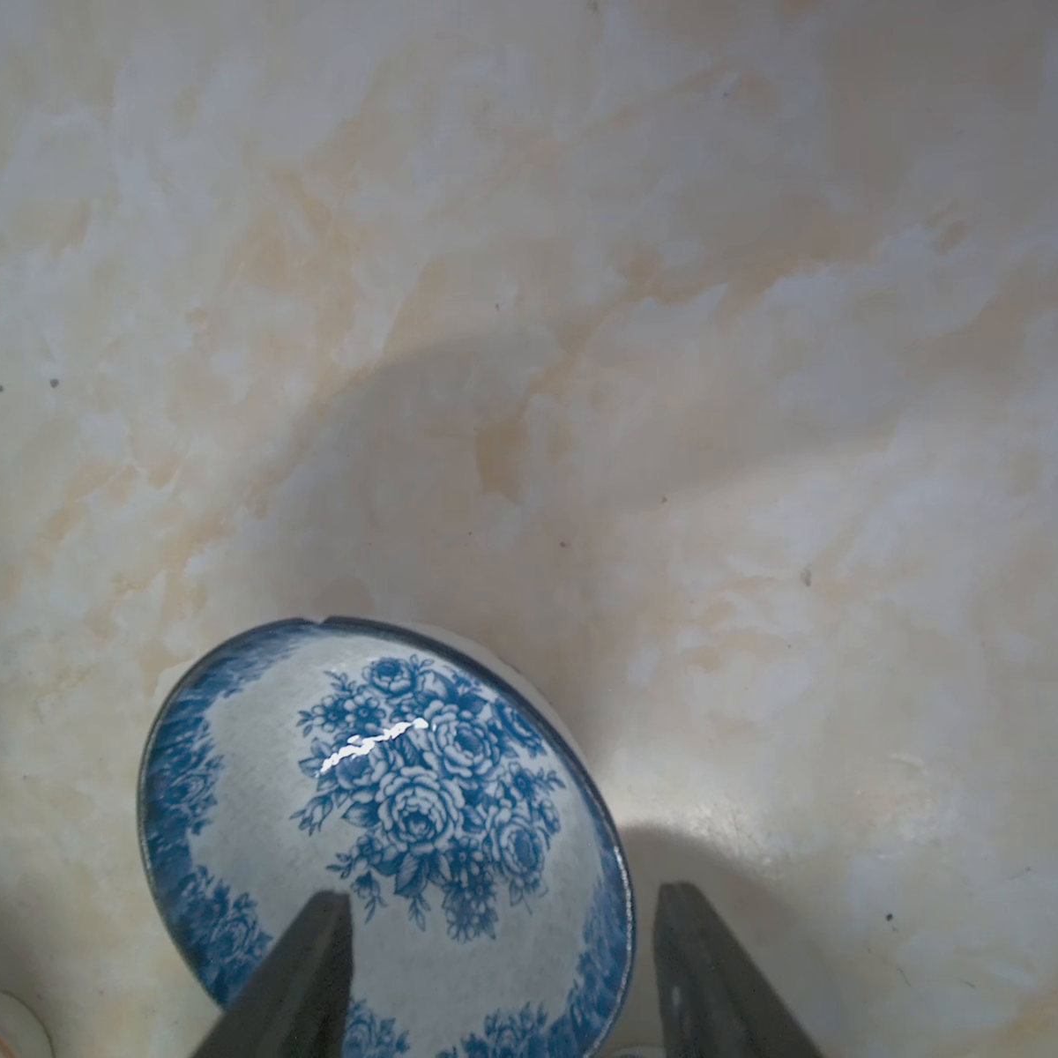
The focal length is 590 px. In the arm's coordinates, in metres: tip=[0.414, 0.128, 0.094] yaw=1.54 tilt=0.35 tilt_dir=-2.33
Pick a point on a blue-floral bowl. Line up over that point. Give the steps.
Blue-floral bowl: at (357, 758)
Spot straight below the gripper: (571, 671)
Gap right in the picture ~ -0.052 m
Gap up in the picture ~ -0.016 m
Picture right, in the arm's axes = (cos(yaw), sin(yaw)) = (cos(1.54), sin(1.54)) = (0.031, 1.000)
Picture up, in the arm's axes = (-sin(yaw), cos(yaw)) = (-1.000, 0.031)
Move = gap right * picture right + gap up * picture up = -0.052 * (0.031, 1.000) + (-0.016) * (-1.000, 0.031) = (0.014, -0.052) m
New position = tip + move = (0.414, 0.128) + (0.014, -0.052) = (0.428, 0.076) m
Distance to move = sqrt(0.014**2 + (-0.052)**2) = 0.054 m
Lined up to begin with (within 0.02 m)? 0.054 >= 0.02, so no
